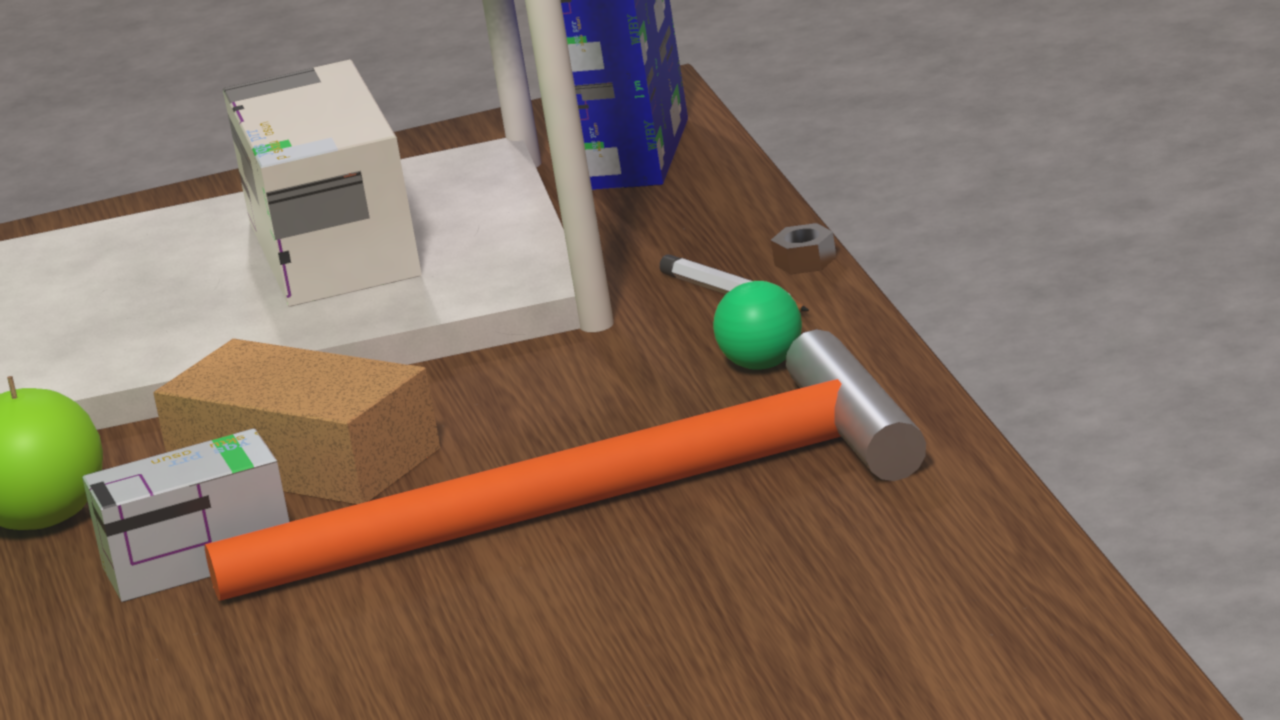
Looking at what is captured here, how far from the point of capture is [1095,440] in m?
3.71

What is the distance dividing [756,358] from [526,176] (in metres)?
0.27

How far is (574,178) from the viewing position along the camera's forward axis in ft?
6.61

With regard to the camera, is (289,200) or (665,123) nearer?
(289,200)

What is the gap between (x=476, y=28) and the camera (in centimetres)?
486.9

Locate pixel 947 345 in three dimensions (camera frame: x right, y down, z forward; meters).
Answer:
(0.275, -0.013, 3.927)

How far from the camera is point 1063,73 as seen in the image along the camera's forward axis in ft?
14.71

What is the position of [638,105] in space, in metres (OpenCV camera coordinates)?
(-0.001, -0.126, 2.179)

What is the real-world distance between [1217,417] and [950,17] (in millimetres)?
1061

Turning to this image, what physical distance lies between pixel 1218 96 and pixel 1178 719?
109.39 inches

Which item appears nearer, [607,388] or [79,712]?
[79,712]

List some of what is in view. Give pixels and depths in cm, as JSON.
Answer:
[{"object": "ball", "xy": [757, 324], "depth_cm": 195.5}, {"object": "nut", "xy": [803, 248], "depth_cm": 206.6}]

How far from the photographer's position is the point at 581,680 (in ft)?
5.70

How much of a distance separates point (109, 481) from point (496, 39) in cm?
43.6

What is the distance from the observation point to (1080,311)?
395.1cm

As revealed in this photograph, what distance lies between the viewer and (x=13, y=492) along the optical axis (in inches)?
75.09

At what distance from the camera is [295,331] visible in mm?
2056

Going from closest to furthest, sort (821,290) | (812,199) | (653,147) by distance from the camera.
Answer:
(821,290) → (653,147) → (812,199)
